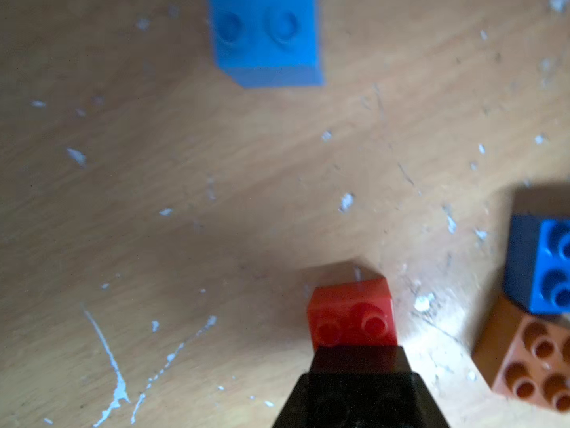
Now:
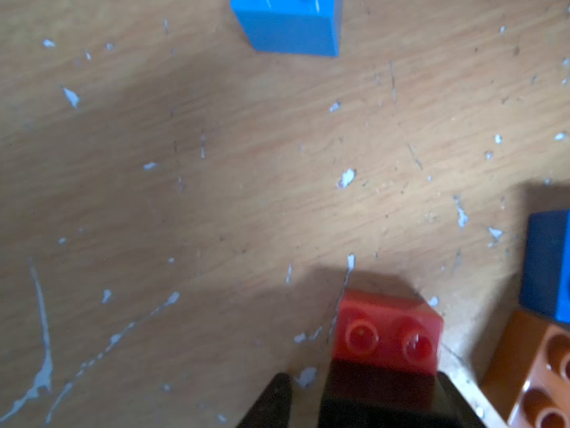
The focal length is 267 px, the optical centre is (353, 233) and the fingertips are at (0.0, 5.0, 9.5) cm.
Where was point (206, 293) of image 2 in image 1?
[238, 313]
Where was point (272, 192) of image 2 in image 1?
[281, 223]
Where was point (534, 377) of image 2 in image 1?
[512, 355]
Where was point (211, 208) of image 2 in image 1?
[228, 243]
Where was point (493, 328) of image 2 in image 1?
[481, 312]
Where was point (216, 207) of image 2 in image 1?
[232, 241]
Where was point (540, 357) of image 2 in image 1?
[517, 340]
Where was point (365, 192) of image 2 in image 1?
[364, 212]
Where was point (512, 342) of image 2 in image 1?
[496, 325]
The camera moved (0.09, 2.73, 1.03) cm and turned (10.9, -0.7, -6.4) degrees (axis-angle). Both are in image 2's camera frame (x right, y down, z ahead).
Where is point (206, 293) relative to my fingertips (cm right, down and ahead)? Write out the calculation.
Same point in image 1: (238, 313)
Lens distortion: small
Corrected for the turn = (238, 313) rotated by (-10.9, 0.7, 6.4) degrees = (222, 357)
Disparity in y = 357 - 293 = 64 px
Pixels from centre = 357 - 233 = 124 px
Depth = (focal length * move down - pixels from centre * move ahead) / disparity = (267 * 2.73 - 124 * 1.03) / 64 = (728.91 - 127.72) / 64 = 601.19 / 64 = 9.4 cm
Right of the camera = (x - centre x) * depth / focal length = (206 - 353) * 9.4 / 267 = -5.2 cm
Down from the camera = (y - centre y) * depth / focal length = (293 - 233) * 9.4 / 267 = 2.1 cm
From the fingertips = (right, down, depth) - fingertips = (-5.2, 2.1, 9.4) - (0.0, 5.0, 9.5) = (-5.2, -2.9, -0.1) cm
Between the fingers? no
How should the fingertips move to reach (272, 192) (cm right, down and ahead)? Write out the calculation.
Same point in image 1: (281, 223)
Lens distortion: small
Corrected for the turn = (281, 223) rotated by (-10.9, 0.7, 6.4) degrees = (283, 266)
Disparity in y = 266 - 192 = 74 px
Pixels from centre = 266 - 233 = 33 px
Depth = (focal length * move down - pixels from centre * move ahead) / disparity = (267 * 2.73 - 33 * 1.03) / 74 = (728.91 - 33.99) / 74 = 694.92 / 74 = 9.4 cm
Right of the camera = (x - centre x) * depth / focal length = (272 - 353) * 9.4 / 267 = -2.9 cm
Down from the camera = (y - centre y) * depth / focal length = (192 - 233) * 9.4 / 267 = -1.4 cm
From the fingertips = (right, down, depth) - fingertips = (-2.9, -1.4, 9.4) - (0.0, 5.0, 9.5) = (-2.9, -6.4, -0.1) cm
Between the fingers? no
